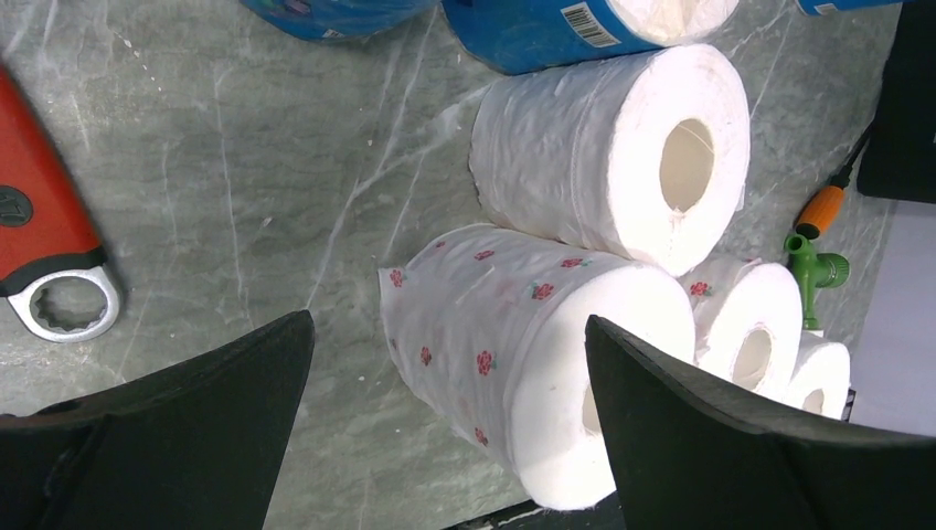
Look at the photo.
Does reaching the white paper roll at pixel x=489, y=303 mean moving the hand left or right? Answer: Right.
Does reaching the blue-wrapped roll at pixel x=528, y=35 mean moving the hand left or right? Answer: Right.
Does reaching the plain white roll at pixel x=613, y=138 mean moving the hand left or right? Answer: Right.
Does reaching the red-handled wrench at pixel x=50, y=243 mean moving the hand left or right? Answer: Left.
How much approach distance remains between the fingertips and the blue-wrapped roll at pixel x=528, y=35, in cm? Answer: 13.6 cm.
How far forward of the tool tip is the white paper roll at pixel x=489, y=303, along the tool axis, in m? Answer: 0.031 m.
